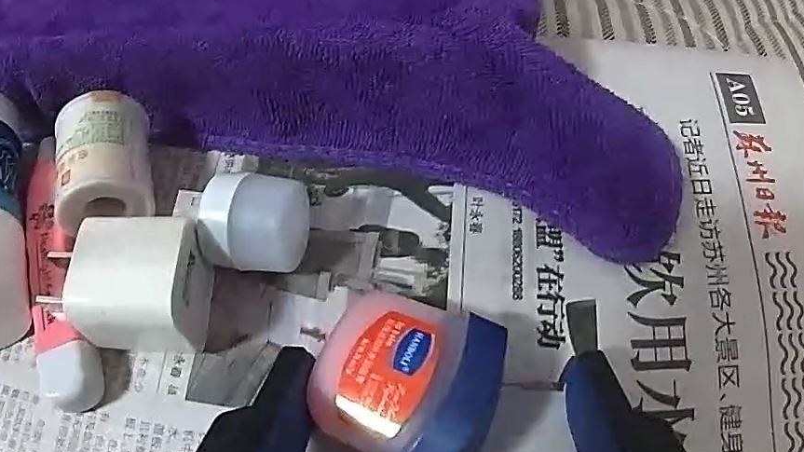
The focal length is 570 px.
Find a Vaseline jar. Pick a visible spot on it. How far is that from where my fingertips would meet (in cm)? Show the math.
Where the fingertips would meet: pixel (448, 373), depth ≈ 12.9 cm
Vaseline jar: pixel (408, 390), depth ≈ 10.2 cm
Ahead = object depth − fingertip depth = 10.2 − 12.9 = -2.7 cm
Right of the fingertips ≈ -0.8 cm
Down from the fingertips ≈ -0.4 cm
Distance = √(ahead² + right² + down²) = √((-2.7)² + (-0.8)² + (-0.4)²) = 2.8 cm
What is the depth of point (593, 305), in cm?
13.2
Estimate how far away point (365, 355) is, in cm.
10.7
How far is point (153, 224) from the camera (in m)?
0.12
